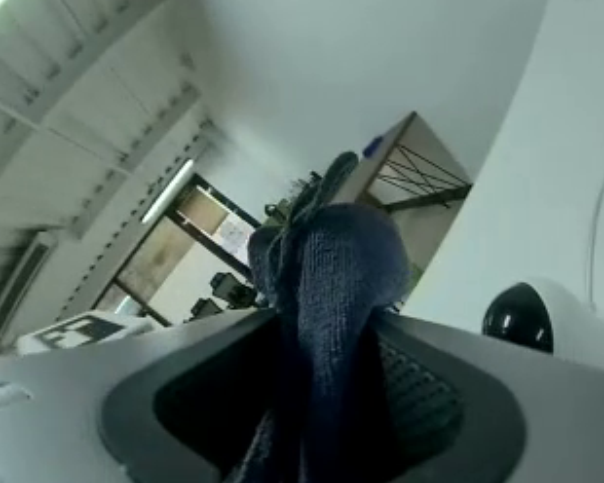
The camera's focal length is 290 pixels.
pixel (166, 141)-the cloth @ (318, 398) closer to camera: The cloth @ (318, 398)
distance between pixel (172, 164) and the cloth @ (318, 398): 4.44 meters
larger camera distance pixel (172, 164) or pixel (343, 34): Pixel (172, 164)
pixel (523, 176) or pixel (152, 49) farther away: Pixel (152, 49)
pixel (412, 232) depth (from camera): 2.15 meters
d(pixel (343, 34), pixel (166, 141)): 3.11 meters
